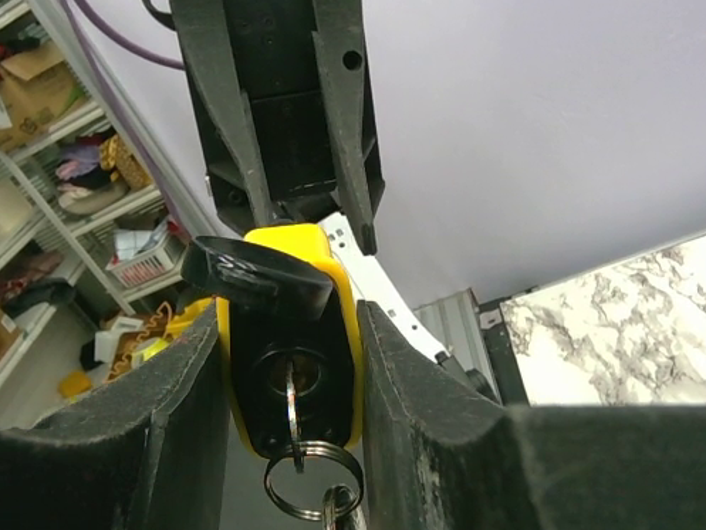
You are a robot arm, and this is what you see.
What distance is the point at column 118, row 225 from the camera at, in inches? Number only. 91.2
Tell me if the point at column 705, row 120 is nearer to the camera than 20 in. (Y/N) N.
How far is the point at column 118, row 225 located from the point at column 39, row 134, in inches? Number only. 19.5
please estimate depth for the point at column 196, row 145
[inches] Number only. 28.1
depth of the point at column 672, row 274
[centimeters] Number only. 71.1
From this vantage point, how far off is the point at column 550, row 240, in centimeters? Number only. 80.6
